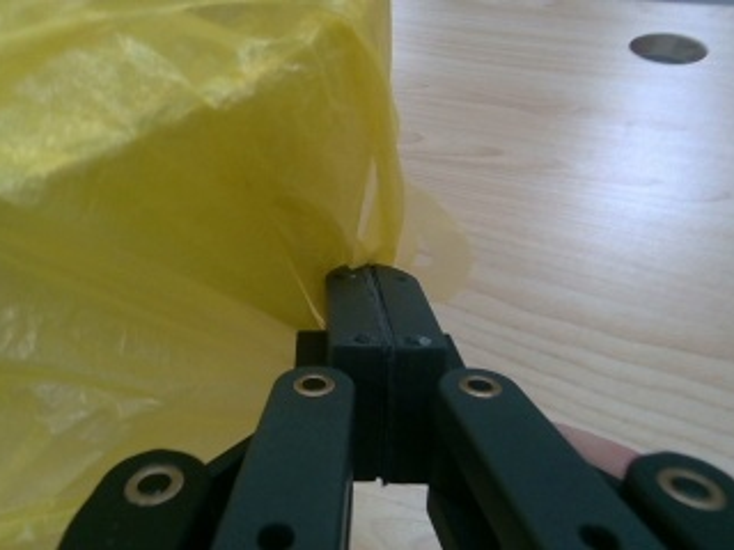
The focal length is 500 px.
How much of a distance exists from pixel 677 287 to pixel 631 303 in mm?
24

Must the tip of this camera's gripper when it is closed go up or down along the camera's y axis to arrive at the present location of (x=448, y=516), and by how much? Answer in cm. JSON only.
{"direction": "down", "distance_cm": 2.7}

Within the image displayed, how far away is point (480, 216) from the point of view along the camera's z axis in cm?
27.2

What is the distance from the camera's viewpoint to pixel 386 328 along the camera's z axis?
0.086 meters

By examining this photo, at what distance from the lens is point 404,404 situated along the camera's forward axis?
8.0 cm

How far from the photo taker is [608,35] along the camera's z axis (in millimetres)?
401

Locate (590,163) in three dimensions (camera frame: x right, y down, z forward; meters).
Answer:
(0.128, -0.064, 0.297)

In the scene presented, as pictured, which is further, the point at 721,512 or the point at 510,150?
the point at 510,150

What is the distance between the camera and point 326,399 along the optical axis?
0.223ft

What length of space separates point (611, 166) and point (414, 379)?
26.4 centimetres

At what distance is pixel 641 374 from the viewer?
209 millimetres

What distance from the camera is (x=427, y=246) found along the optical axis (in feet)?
0.852

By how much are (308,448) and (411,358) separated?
2.7 centimetres

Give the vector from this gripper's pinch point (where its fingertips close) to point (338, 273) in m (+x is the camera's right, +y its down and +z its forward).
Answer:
(-0.007, -0.007, 0.011)

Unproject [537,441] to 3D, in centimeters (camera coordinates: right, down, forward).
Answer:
(2.0, 2.0, 6.0)

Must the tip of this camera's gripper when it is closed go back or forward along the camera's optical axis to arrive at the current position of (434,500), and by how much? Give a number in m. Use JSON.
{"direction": "back", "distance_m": 0.038}

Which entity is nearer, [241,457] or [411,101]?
[241,457]

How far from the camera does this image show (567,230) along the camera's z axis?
0.263 metres

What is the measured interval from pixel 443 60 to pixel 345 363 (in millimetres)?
361

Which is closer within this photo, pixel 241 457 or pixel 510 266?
pixel 241 457

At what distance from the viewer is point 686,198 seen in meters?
0.275

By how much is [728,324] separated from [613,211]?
0.076 metres

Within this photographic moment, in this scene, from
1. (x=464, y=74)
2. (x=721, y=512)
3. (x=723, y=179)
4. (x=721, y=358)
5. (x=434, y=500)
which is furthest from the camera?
(x=464, y=74)

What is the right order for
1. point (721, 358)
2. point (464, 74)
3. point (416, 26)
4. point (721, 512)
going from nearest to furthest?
point (721, 512), point (721, 358), point (464, 74), point (416, 26)

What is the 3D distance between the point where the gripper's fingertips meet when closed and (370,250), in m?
0.028

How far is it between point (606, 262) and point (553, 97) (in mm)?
151

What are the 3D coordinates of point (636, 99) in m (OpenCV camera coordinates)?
(0.175, -0.115, 0.340)
